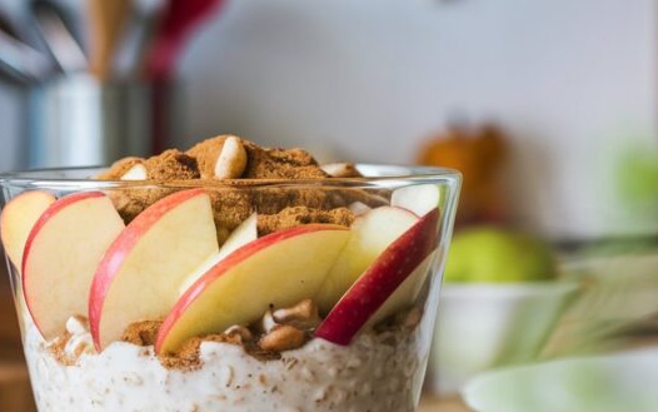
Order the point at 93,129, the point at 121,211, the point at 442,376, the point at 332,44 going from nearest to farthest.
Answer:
the point at 121,211 < the point at 442,376 < the point at 93,129 < the point at 332,44

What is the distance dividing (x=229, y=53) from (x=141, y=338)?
4.77 ft

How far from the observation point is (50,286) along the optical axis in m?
0.47

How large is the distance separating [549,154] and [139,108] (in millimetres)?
838

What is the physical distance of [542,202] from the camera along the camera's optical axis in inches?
84.2

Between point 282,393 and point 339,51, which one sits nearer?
point 282,393

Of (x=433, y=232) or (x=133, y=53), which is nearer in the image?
(x=433, y=232)

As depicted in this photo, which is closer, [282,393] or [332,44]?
[282,393]

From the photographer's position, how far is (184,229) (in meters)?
0.44

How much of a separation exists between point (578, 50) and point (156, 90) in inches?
32.6

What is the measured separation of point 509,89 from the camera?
211cm

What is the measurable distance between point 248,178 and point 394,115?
156cm

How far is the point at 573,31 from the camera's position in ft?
7.13

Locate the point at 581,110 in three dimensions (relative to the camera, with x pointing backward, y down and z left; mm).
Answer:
(-2168, -161, -427)

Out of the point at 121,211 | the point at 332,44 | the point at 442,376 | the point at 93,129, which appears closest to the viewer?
the point at 121,211

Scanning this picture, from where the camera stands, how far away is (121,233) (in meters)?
0.44

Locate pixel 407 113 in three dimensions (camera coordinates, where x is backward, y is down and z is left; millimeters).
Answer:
(-2029, -148, -125)

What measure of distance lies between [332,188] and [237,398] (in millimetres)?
84

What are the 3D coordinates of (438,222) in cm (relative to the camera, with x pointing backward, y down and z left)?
(-48, 1, -4)

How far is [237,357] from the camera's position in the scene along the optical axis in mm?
445

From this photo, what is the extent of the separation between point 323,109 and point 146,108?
1.42ft

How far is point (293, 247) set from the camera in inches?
17.0

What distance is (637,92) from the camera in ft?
7.28
